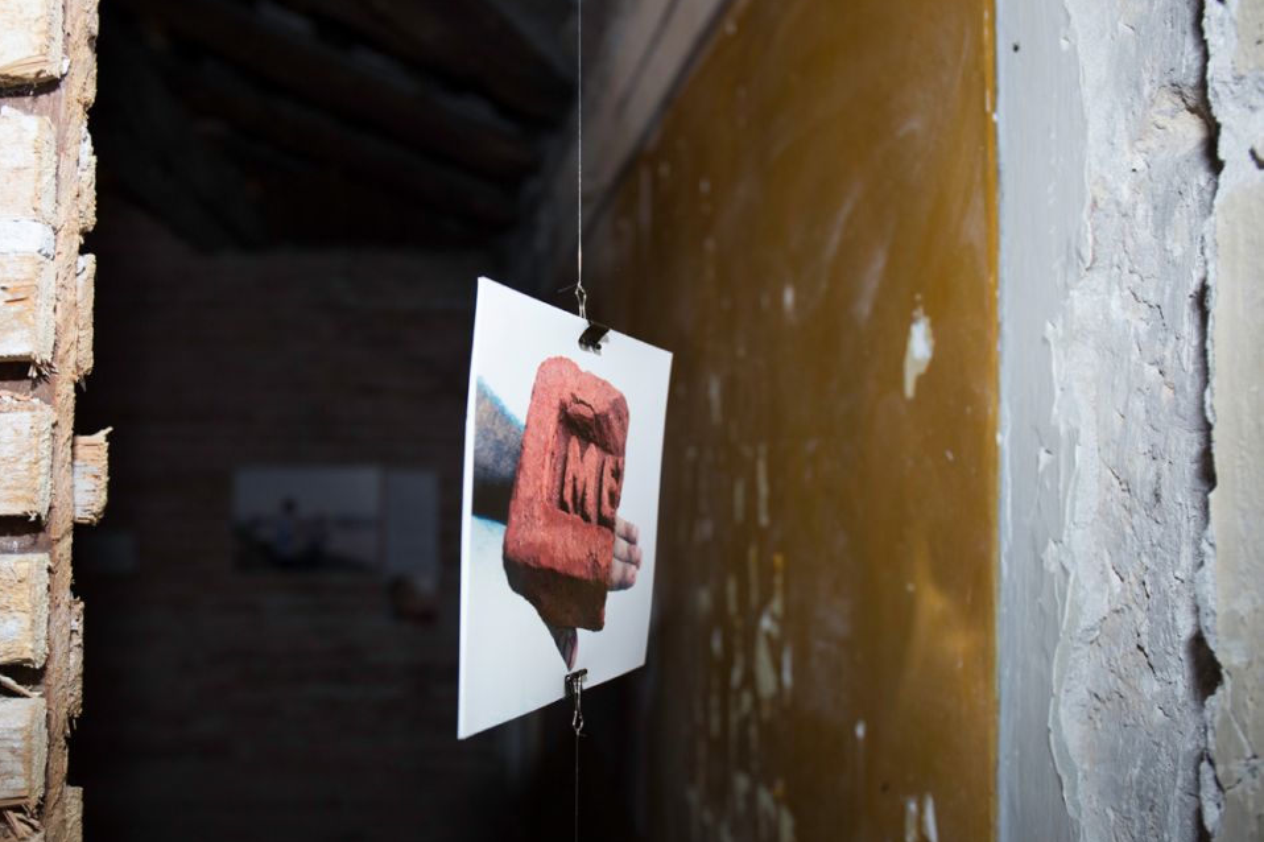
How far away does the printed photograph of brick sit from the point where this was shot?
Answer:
56.6 centimetres.
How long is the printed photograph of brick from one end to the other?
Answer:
17.9 centimetres.
